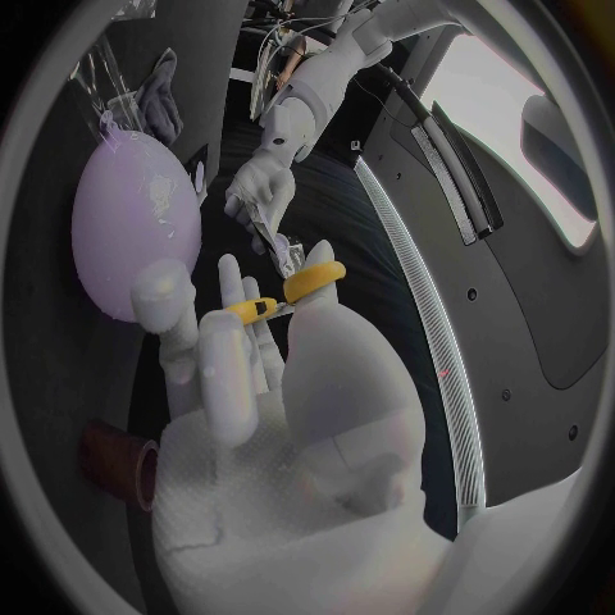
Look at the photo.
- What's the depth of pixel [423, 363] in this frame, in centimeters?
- 107.6 cm
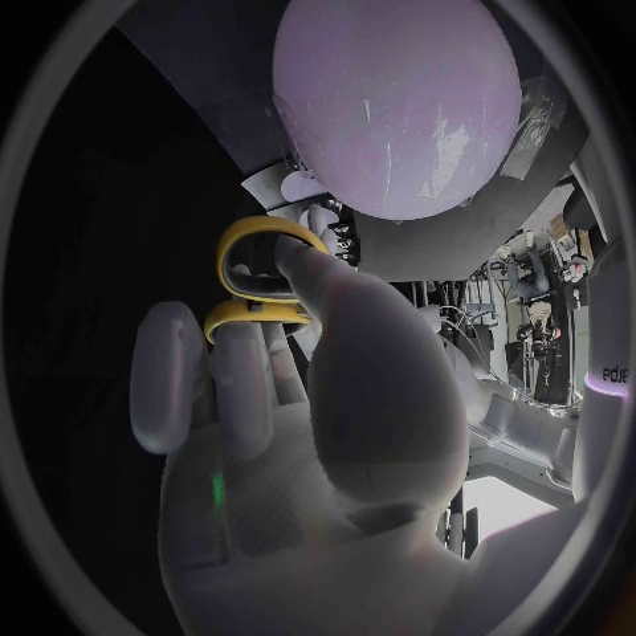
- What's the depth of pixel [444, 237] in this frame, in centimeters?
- 36.3 cm
